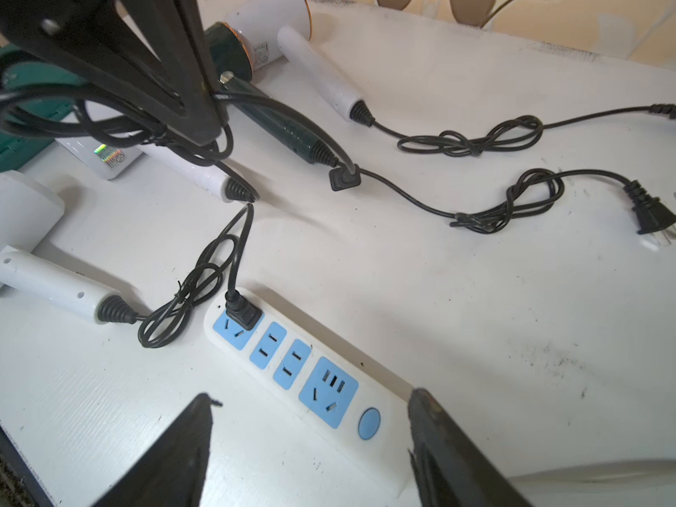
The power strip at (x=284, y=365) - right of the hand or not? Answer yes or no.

No

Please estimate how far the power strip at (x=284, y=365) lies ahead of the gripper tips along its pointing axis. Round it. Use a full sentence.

Ignoring sideways offset, the power strip at (x=284, y=365) is ahead of the fingertips along the approach axis by 10 cm.

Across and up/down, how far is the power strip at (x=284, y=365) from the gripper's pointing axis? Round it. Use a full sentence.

In the gripper frame, pointing the fingers straight at the power strip at (x=284, y=365) calls for a shift of 2 cm left and 8 cm down.

